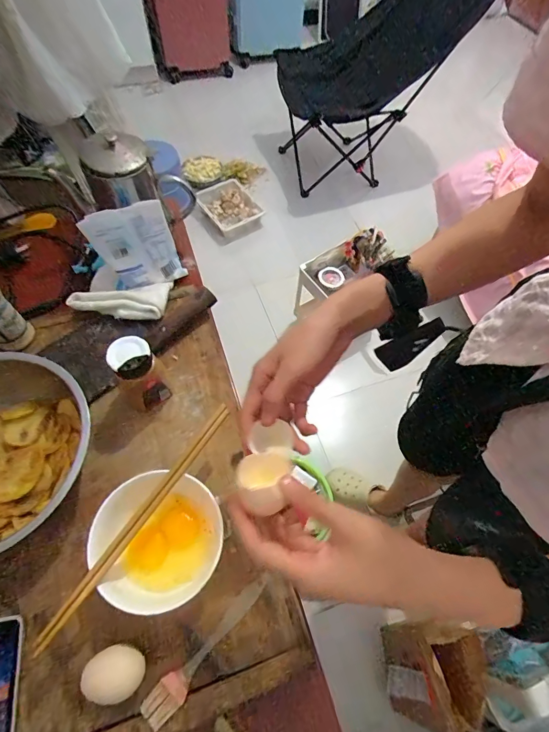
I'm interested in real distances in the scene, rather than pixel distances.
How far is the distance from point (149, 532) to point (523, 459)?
1.348ft

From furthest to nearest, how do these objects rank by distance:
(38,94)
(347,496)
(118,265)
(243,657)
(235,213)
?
(235,213), (347,496), (38,94), (118,265), (243,657)

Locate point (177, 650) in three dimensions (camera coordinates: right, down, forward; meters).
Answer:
(-0.096, 0.281, 0.373)

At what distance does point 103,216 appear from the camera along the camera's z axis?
1.660ft

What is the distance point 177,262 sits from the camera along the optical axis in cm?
62.2

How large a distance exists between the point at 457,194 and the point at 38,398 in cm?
140.5

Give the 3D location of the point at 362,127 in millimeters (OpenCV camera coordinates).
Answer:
(444, -1202, 1898)

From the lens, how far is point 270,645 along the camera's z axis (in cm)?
38.0

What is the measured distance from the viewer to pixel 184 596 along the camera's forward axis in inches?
13.66

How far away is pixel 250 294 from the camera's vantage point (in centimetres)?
188.8

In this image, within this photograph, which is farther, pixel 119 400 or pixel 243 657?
pixel 119 400

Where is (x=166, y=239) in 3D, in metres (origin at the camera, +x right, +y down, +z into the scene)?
(-0.170, -0.198, 0.592)

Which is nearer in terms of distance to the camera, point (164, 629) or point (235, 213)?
point (164, 629)

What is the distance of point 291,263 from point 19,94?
1409 millimetres

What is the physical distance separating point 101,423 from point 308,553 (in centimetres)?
34.3

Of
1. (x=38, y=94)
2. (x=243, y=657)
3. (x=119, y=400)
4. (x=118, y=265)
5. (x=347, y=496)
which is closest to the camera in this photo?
(x=243, y=657)

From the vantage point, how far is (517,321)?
0.439m

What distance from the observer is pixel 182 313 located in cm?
55.3

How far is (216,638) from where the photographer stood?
14.97 inches

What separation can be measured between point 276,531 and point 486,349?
0.344 meters

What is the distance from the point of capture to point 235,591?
404 mm

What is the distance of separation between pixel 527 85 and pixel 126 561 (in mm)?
524

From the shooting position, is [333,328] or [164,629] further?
[164,629]
